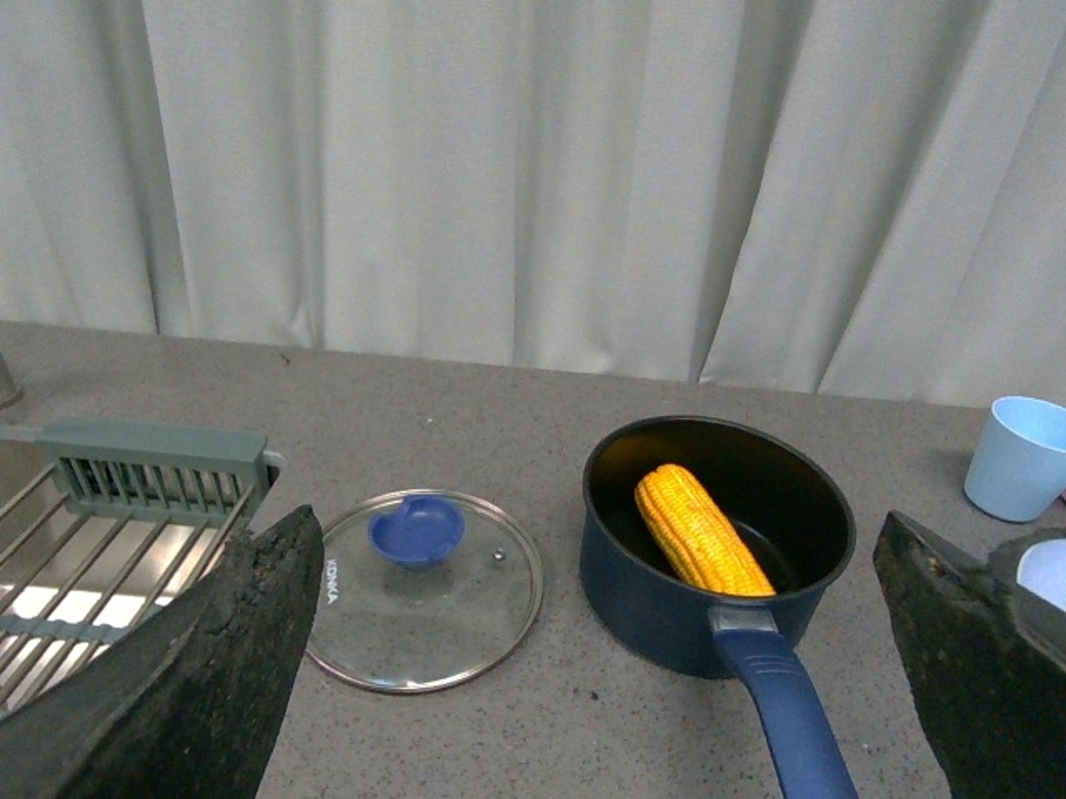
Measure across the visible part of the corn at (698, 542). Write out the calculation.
Actual size ≈ 4.7 cm
Edges: (670, 562), (729, 522)
Size in the image = √((729 - 670)² + (562 - 522)²) = 71 px
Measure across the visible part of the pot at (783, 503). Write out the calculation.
Actual size ≈ 13.2 cm
Edges: (595, 609), (815, 606)
Size in the image = √((815 - 595)² + (609 - 606)²) = 220 px
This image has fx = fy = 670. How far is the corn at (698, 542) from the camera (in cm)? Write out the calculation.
Distance = focal length × actual size / size in the image = 670 × 4.7 / 71 = 44.4 cm
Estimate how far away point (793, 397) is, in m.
0.70
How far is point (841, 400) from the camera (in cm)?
70.3
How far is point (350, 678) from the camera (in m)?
0.39
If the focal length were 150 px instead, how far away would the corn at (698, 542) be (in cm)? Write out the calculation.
Distance = focal length × actual size / size in the image = 150 × 4.7 / 71 = 9.9 cm
